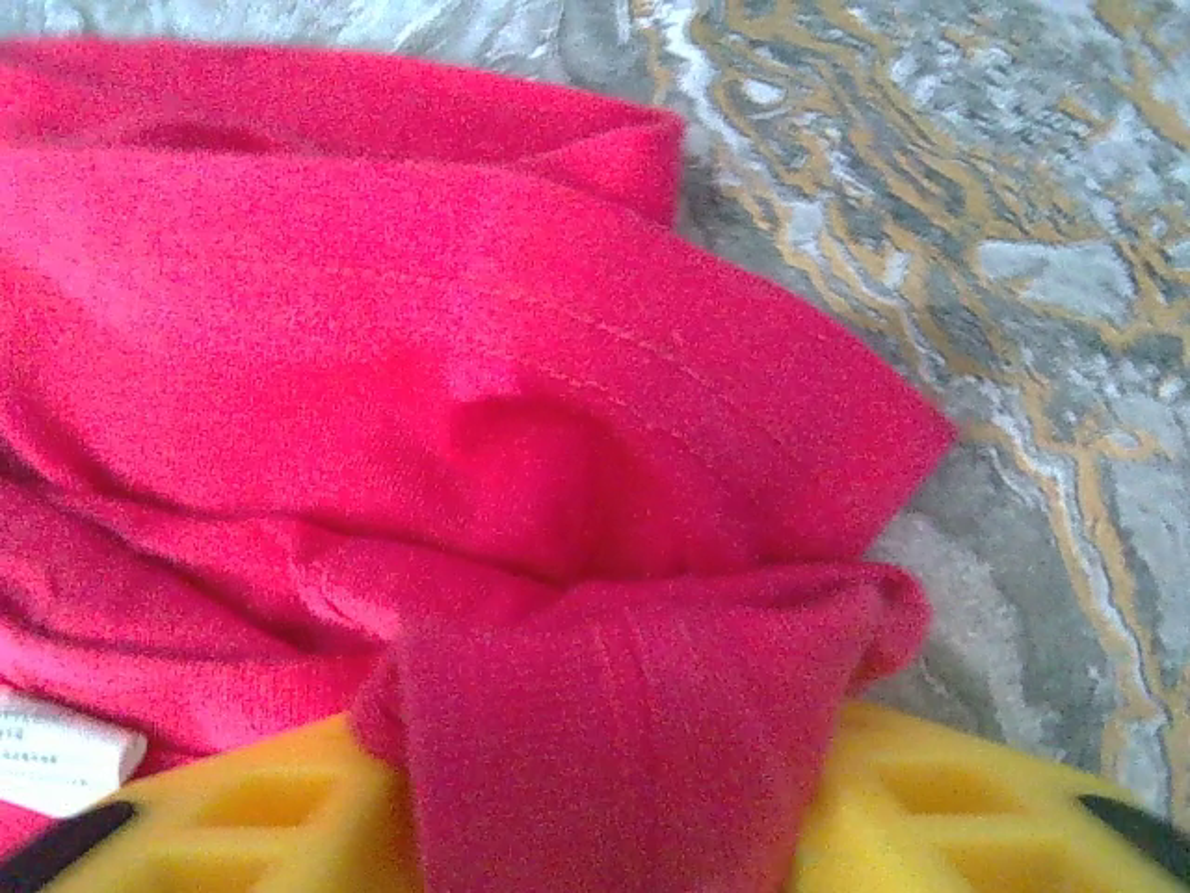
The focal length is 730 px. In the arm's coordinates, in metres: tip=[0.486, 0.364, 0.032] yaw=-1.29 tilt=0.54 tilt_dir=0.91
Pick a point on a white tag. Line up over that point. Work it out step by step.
White tag: pixel (64, 758)
Spot straight below the gripper: (605, 722)
Gap right in the picture ~ -0.073 m
Gap up in the picture ~ -0.007 m
Picture right, in the arm's axes = (cos(yaw), sin(yaw)) = (cos(-1.29), sin(-1.29)) = (0.277, -0.961)
Picture up, in the arm's axes = (-sin(yaw), cos(yaw)) = (0.961, 0.277)
Move = gap right * picture right + gap up * picture up = -0.073 * (0.277, -0.961) + (-0.007) * (0.961, 0.277) = (-0.027, 0.068) m
New position = tip + move = (0.486, 0.364) + (-0.027, 0.068) = (0.459, 0.432) m
Length of the move = sqrt((-0.027)**2 + 0.068**2) = 0.073 m
Lined up already (within 0.02 m)? 0.073 >= 0.02, so no
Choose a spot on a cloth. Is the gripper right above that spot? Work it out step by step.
Cloth: pixel (391, 426)
Spot straight below the gripper: (605, 722)
Gap right in the picture ~ -0.025 m
Gap up in the picture ~ 0.039 m
Picture right, in the arm's axes = (cos(yaw), sin(yaw)) = (cos(-1.29), sin(-1.29)) = (0.277, -0.961)
Picture up, in the arm's axes = (-sin(yaw), cos(yaw)) = (0.961, 0.277)
Move = gap right * picture right + gap up * picture up = -0.025 * (0.277, -0.961) + 0.039 * (0.961, 0.277) = (0.031, 0.035) m
New position = tip + move = (0.486, 0.364) + (0.031, 0.035) = (0.517, 0.399) m
Length of the move = sqrt(0.031**2 + 0.035**2) = 0.047 m
Lined up (within 0.02 m)? 0.047 >= 0.02, so no
